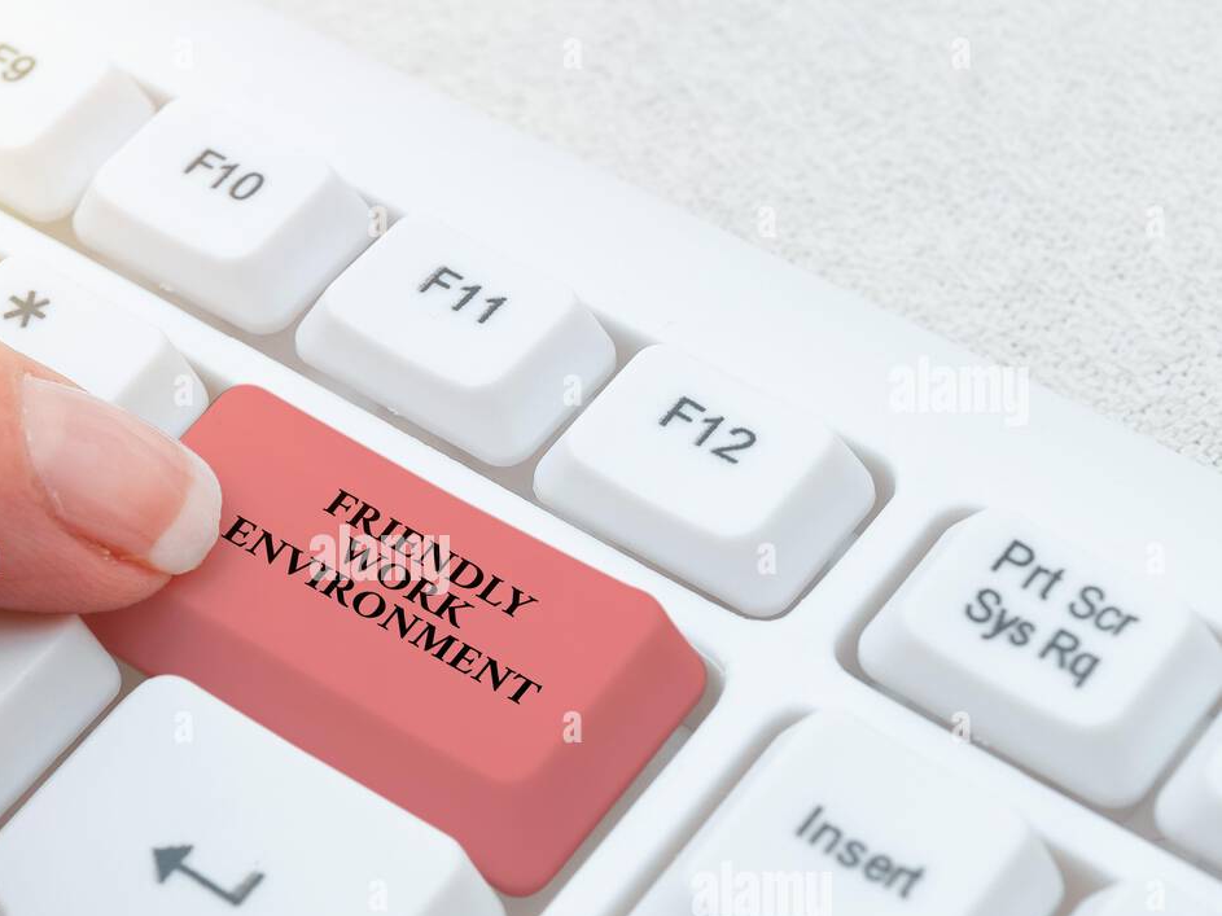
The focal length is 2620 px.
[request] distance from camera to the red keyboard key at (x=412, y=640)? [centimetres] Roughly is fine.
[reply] 17 centimetres
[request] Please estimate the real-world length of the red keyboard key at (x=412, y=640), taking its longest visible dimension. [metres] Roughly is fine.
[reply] 0.04 metres
